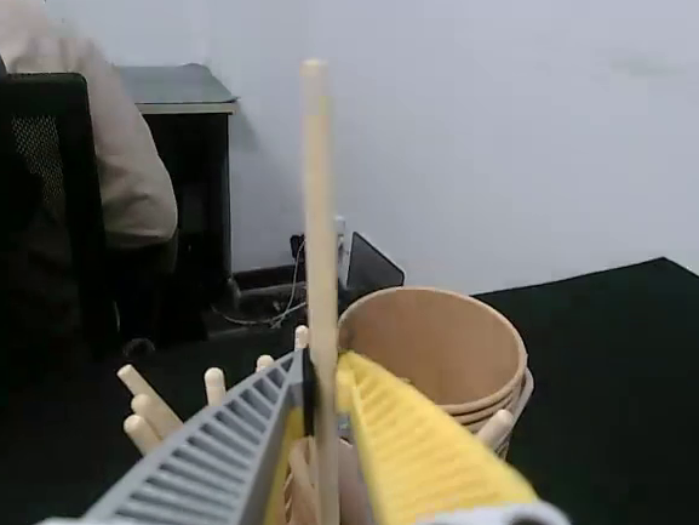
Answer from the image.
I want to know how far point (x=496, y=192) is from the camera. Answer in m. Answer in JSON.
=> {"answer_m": 1.007}
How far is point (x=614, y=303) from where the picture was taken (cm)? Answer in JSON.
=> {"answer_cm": 61.5}
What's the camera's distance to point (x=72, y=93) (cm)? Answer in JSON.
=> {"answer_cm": 49.4}
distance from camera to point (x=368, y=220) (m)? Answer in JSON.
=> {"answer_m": 1.473}
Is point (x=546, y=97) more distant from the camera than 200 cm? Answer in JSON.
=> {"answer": false}
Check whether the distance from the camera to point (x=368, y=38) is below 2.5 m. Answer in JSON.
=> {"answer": true}
